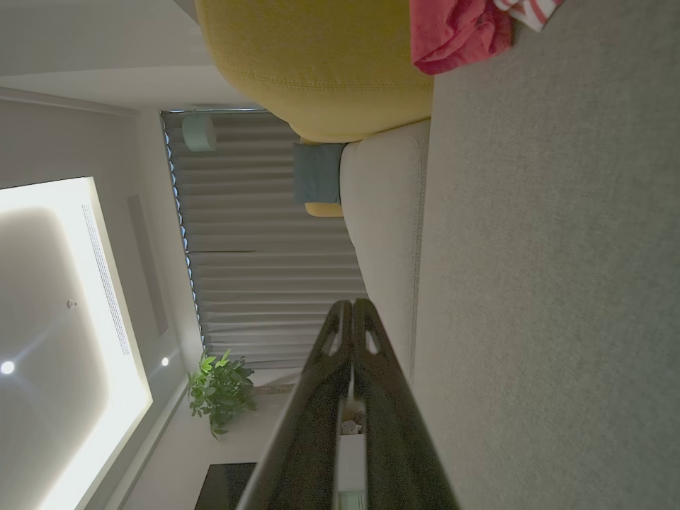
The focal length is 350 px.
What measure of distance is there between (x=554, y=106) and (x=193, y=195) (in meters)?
3.984

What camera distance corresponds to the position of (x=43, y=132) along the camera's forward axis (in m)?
2.433

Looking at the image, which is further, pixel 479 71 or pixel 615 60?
pixel 479 71

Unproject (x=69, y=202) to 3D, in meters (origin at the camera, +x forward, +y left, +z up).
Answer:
(2.528, 1.920, 0.374)

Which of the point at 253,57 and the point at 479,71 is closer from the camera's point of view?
the point at 479,71

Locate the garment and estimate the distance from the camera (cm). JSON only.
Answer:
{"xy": [458, 32], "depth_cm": 21.7}

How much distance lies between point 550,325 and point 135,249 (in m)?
3.807

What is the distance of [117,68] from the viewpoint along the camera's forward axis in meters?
1.790

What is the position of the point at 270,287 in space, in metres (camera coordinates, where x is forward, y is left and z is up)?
(4.066, 0.808, -0.388)

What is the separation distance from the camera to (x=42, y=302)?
2.200 metres

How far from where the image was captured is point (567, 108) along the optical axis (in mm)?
161

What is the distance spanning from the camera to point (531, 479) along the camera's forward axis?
0.184 metres

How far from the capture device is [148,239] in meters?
3.607

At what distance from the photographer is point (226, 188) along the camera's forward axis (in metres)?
3.765

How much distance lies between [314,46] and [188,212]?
12.039ft

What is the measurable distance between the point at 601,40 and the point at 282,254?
12.831 feet

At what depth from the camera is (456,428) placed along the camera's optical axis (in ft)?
0.951

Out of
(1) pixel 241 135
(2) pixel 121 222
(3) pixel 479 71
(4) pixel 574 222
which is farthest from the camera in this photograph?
(1) pixel 241 135
